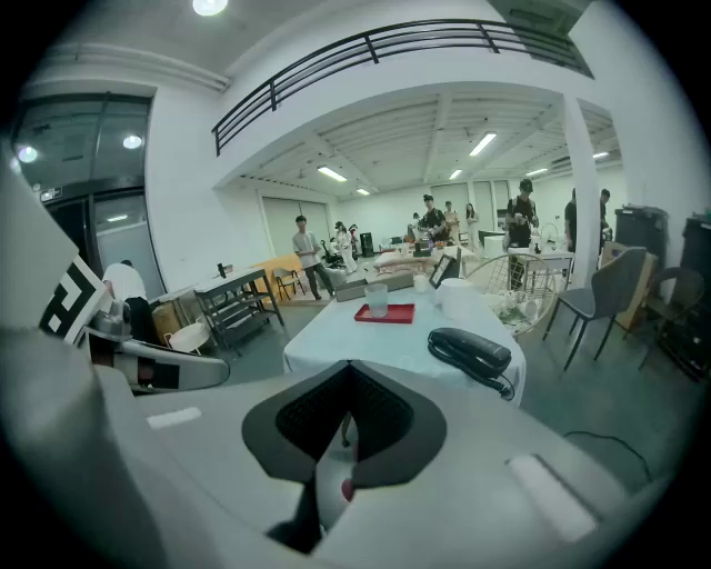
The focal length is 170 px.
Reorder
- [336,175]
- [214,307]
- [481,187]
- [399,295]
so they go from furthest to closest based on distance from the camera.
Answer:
[481,187]
[336,175]
[214,307]
[399,295]

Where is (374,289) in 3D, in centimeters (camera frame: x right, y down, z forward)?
(7.1, 2.8, 58.2)

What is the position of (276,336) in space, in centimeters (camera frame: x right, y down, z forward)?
(-96.3, 67.1, 190.6)

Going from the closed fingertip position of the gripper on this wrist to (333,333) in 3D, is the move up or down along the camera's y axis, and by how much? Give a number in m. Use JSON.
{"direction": "down", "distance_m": 0.110}

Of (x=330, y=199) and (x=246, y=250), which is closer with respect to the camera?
(x=246, y=250)

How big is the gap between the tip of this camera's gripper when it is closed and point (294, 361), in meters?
0.40

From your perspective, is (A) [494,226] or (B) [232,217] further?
(A) [494,226]

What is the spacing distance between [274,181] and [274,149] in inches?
82.83

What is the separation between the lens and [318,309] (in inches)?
99.67

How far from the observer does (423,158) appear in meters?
3.43

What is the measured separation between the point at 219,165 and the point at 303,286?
10.368 ft

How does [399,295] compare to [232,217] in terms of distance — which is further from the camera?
[232,217]

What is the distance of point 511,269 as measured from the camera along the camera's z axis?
1.65 meters

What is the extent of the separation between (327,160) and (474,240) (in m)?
4.01

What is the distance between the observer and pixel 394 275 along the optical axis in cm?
76.2

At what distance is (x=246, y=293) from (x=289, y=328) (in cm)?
84.6

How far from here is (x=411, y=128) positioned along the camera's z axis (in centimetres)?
217.0

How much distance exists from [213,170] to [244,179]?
82.7 centimetres

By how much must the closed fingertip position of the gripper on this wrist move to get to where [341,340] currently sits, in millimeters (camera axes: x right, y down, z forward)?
(-30, 117, 361)

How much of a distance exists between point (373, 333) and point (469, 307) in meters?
0.30

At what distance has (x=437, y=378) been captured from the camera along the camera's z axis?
0.30 m

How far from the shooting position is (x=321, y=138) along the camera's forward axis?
2234 mm

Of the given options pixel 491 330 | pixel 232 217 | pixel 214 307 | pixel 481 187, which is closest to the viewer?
pixel 491 330

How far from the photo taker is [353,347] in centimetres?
42.9

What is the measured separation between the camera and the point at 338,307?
70.1 cm

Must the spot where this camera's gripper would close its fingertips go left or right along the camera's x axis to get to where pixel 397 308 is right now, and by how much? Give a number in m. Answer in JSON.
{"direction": "right", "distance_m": 0.159}

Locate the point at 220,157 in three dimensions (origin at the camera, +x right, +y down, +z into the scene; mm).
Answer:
(-2393, -2223, 2110)
